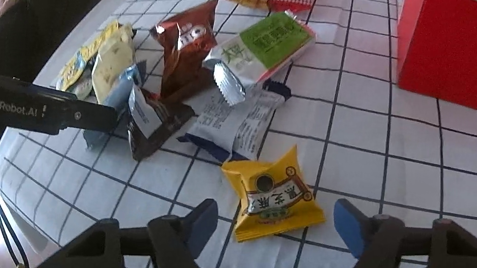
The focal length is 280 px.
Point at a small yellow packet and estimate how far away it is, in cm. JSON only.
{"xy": [278, 202], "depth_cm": 16.9}
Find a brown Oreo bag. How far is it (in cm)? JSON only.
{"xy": [185, 35], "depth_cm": 22.1}
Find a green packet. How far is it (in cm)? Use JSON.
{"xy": [253, 55], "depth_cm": 21.2}
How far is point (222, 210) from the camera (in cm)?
18.8
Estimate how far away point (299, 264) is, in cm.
16.5
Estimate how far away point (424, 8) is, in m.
0.163
